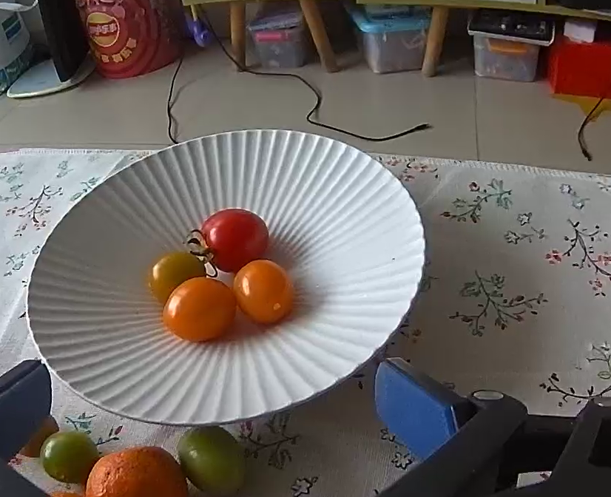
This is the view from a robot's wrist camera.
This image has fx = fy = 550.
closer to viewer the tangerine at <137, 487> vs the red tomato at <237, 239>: the tangerine
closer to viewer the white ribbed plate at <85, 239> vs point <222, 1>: the white ribbed plate at <85, 239>
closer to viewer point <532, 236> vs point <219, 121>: point <532, 236>
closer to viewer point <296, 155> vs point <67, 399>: point <67, 399>
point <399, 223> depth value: 28 centimetres
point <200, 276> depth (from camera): 29 centimetres
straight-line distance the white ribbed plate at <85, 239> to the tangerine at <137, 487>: 16 centimetres
